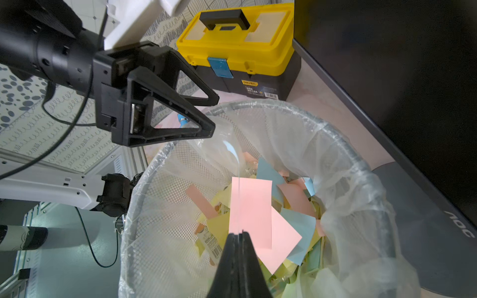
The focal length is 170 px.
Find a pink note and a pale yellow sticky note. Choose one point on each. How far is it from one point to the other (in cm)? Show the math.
Pink note: pixel (192, 193), depth ≈ 25.3 cm
Pale yellow sticky note: pixel (217, 224), depth ≈ 24.2 cm
Difference in the image plane ≈ 5.5 cm
Depth difference = 25.3 - 24.2 = 1.1 cm
Straight-line distance = √(difference in the image plane² + depth difference²) = √(5.5² + 1.1²) = 5.6 cm
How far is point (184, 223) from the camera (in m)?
0.240
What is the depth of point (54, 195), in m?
0.338
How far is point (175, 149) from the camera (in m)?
0.212
